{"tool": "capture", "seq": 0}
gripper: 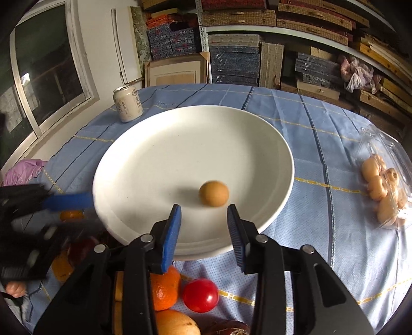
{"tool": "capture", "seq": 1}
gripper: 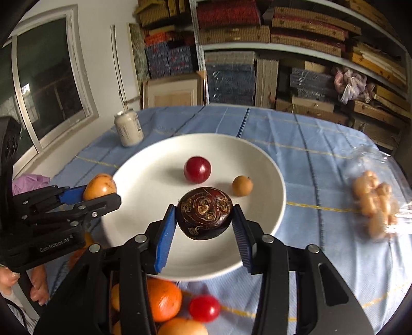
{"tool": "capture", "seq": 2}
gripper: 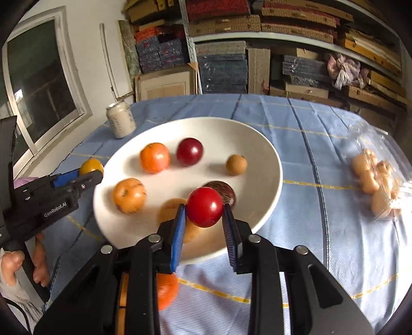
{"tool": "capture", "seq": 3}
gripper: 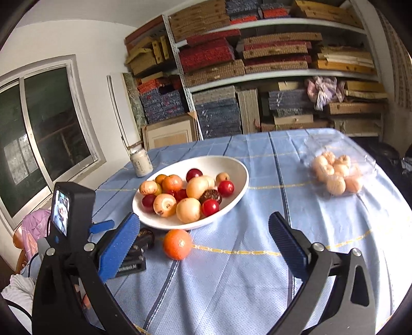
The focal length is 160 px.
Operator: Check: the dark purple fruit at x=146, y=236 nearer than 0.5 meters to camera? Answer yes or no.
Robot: yes
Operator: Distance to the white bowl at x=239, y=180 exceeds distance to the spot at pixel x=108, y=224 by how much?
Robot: 0.072 meters
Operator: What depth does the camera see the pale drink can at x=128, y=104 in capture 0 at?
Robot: 0.327 meters
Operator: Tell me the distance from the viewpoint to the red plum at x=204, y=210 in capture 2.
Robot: 0.110 meters
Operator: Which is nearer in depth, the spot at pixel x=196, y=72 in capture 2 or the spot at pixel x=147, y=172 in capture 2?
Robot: the spot at pixel x=147, y=172 in capture 2
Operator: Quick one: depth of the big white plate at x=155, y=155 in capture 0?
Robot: 0.240 meters
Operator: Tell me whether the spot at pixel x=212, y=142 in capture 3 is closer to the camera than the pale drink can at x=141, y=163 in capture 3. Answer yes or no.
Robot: no
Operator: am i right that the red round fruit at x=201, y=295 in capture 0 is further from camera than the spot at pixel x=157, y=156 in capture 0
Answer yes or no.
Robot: no
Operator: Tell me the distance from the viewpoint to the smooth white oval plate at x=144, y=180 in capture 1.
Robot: 0.264 meters
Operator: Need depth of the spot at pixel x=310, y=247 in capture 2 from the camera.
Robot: 0.127 meters
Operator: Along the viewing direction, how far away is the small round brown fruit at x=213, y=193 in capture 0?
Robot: 0.154 meters
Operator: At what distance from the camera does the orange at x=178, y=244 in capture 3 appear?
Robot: 0.195 meters
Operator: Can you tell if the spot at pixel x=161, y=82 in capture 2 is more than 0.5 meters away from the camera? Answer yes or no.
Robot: yes
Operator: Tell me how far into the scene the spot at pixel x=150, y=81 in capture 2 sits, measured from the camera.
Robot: 1.217 meters
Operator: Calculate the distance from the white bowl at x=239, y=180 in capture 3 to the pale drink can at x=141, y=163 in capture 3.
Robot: 0.341 meters
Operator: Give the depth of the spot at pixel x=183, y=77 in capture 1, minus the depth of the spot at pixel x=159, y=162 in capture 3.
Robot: 0.557 meters
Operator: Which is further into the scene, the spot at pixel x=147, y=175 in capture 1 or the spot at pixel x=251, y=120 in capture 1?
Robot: the spot at pixel x=251, y=120 in capture 1
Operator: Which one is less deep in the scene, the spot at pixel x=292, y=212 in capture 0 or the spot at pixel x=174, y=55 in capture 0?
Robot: the spot at pixel x=292, y=212 in capture 0
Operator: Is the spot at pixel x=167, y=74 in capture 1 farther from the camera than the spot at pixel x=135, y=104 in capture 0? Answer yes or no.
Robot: yes
